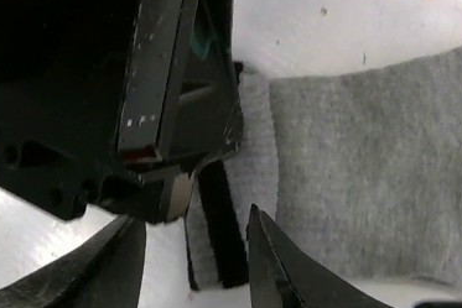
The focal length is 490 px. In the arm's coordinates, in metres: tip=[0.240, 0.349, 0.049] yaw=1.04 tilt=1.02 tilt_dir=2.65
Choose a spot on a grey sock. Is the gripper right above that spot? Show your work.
Grey sock: pixel (445, 167)
Going straight down, the gripper lands at: (205, 222)
Offset right in the picture ≈ 0.093 m
Offset up in the picture ≈ 0.021 m
Picture right, in the arm's axes = (cos(yaw), sin(yaw)) = (cos(1.04), sin(1.04)) = (0.506, 0.862)
Picture up, in the arm's axes = (-sin(yaw), cos(yaw)) = (-0.862, 0.506)
Move = offset right * picture right + offset up * picture up = 0.093 * (0.506, 0.862) + 0.021 * (-0.862, 0.506) = (0.029, 0.091) m
Goal = tip + move = (0.240, 0.349) + (0.029, 0.091) = (0.269, 0.440) m
Distance to move = sqrt(0.029^2 + 0.091^2) = 0.096 m
Lined up (within 0.02 m)? 0.096 >= 0.02, so no
